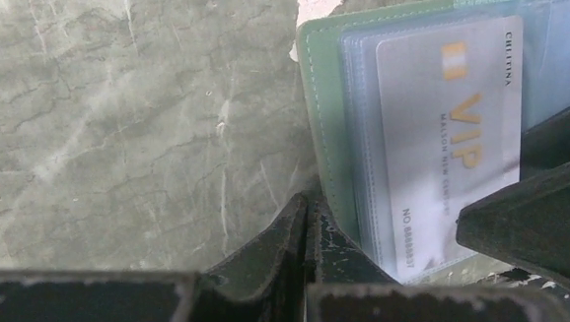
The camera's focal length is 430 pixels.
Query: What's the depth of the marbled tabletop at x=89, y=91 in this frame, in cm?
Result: From where the picture was taken, the marbled tabletop at x=89, y=91 is about 13 cm away.
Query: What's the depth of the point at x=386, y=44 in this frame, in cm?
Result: From where the picture was taken, the point at x=386, y=44 is about 13 cm away.
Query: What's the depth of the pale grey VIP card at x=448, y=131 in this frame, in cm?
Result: From where the picture was taken, the pale grey VIP card at x=448, y=131 is about 14 cm away.
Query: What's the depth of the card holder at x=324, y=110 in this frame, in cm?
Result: From where the picture was taken, the card holder at x=324, y=110 is about 14 cm away.
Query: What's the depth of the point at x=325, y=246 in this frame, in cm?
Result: From where the picture was taken, the point at x=325, y=246 is about 10 cm away.
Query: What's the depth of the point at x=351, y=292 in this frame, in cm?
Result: From where the picture was taken, the point at x=351, y=292 is about 3 cm away.
